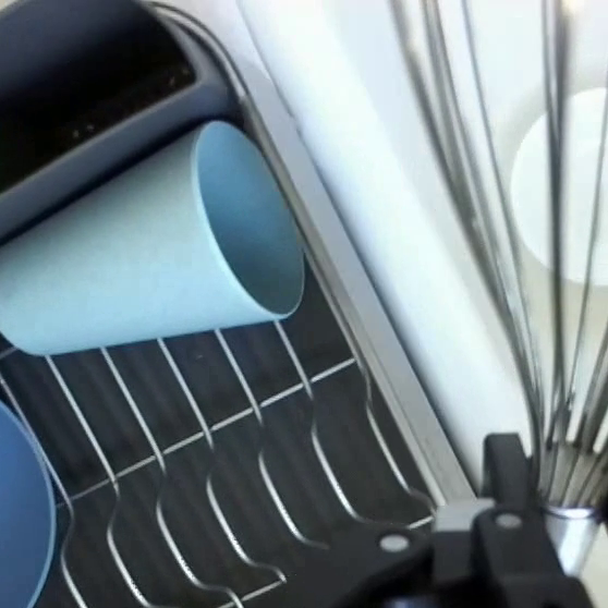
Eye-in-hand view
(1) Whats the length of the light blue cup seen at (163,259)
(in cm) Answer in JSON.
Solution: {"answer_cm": 14.1}
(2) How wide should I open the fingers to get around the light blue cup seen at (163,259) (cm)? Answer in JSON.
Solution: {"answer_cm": 6.9}
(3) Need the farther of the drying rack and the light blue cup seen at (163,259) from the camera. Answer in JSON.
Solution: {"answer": "drying rack"}
